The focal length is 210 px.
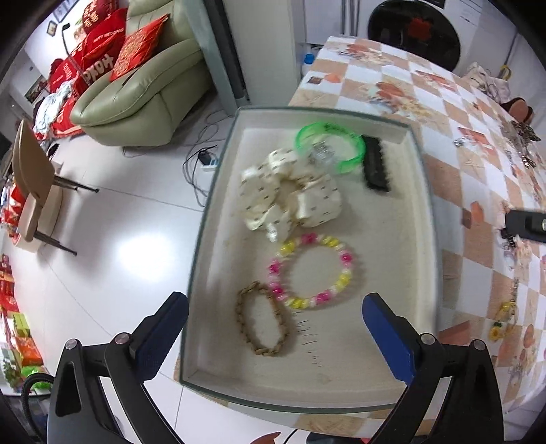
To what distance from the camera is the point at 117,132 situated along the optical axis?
0.765 meters

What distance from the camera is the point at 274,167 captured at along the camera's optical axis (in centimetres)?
17.8

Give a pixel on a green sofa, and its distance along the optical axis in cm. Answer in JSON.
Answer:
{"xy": [143, 92], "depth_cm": 51.8}

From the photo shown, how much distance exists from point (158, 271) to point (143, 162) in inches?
26.58

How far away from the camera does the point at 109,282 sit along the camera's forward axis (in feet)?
2.674

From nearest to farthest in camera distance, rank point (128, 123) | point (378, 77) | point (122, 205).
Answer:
point (378, 77) → point (128, 123) → point (122, 205)

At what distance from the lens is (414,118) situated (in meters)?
0.235

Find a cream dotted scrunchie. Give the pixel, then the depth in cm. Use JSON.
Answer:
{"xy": [290, 191], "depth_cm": 18.5}

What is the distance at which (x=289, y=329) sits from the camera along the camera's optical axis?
0.167m

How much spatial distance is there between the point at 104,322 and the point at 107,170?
3.228 ft

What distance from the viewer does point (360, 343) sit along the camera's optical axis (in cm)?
15.7

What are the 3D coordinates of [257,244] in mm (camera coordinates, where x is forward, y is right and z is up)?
(195, -16, -10)

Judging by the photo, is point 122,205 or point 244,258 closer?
point 244,258

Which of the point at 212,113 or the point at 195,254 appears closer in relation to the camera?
the point at 195,254

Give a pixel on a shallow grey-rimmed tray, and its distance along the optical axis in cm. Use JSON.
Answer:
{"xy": [428, 205], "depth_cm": 16.3}

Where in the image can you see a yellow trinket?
[502, 324]

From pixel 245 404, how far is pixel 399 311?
0.156 m

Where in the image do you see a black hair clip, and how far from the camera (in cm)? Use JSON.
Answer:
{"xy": [375, 164], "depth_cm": 20.5}

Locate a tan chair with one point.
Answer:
(34, 191)

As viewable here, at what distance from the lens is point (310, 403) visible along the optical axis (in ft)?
0.418

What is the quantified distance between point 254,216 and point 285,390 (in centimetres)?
15.9

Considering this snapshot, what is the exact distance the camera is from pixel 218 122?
1019mm

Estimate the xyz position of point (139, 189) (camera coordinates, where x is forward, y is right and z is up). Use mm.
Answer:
(953, -736, 239)
